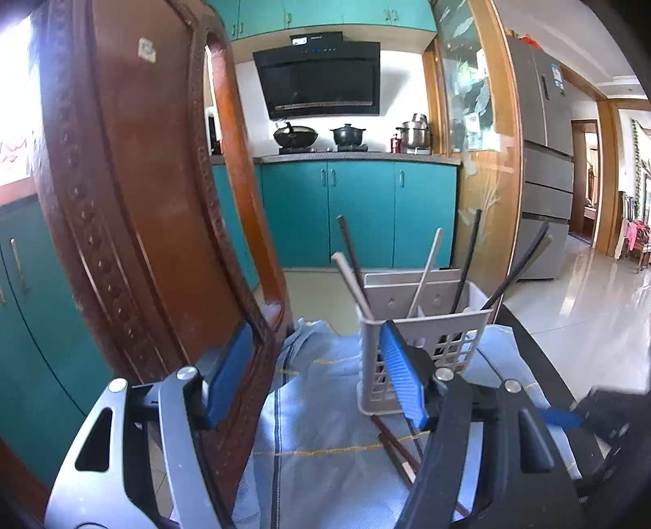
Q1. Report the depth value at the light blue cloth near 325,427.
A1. 25.8 cm.

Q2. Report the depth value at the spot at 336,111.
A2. 170.8 cm.

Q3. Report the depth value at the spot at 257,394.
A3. 23.0 cm.

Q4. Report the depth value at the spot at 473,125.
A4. 109.1 cm.

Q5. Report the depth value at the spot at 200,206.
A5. 20.6 cm.

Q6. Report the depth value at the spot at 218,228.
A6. 22.3 cm.

